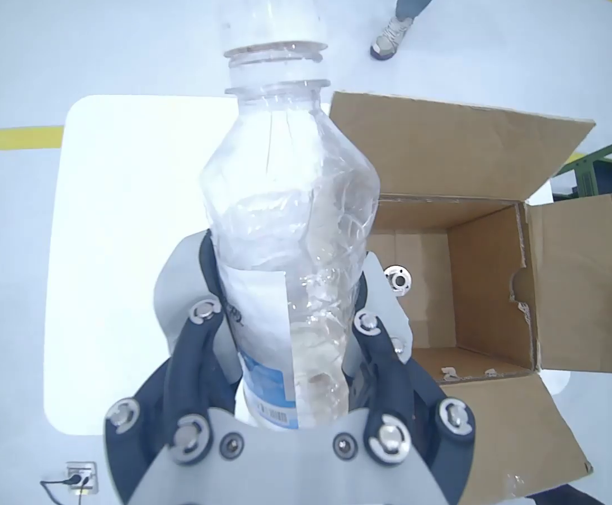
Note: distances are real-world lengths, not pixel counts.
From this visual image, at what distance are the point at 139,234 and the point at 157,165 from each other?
12.8 centimetres

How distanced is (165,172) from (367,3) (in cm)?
155.5

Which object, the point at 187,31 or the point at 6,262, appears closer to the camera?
the point at 6,262

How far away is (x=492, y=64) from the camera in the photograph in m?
1.433

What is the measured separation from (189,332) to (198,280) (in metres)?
0.022

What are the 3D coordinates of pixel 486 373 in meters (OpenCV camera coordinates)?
(0.235, 0.158, 0.345)

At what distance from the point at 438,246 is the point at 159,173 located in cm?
53.6

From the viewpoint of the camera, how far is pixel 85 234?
42.7 cm

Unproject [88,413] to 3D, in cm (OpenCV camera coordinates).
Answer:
(-35.4, 26.2, 39.0)

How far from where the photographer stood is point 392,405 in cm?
6.7

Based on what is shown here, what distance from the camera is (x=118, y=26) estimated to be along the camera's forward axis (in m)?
1.106

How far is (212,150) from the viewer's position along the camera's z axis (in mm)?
482

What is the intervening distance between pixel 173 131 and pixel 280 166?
503 millimetres

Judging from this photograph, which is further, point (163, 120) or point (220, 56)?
point (220, 56)

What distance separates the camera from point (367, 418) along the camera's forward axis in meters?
0.063

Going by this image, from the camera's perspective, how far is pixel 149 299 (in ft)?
1.419

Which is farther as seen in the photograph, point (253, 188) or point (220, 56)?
point (220, 56)

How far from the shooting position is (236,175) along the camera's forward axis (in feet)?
0.253

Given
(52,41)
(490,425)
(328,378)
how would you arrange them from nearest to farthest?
1. (328,378)
2. (490,425)
3. (52,41)

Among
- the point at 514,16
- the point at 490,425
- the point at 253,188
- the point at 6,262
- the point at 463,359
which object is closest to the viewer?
the point at 253,188

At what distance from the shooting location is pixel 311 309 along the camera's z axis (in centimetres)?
9.2

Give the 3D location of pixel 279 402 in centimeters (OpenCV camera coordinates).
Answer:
(-1.2, 6.7, 11.7)

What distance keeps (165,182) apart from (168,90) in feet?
3.057
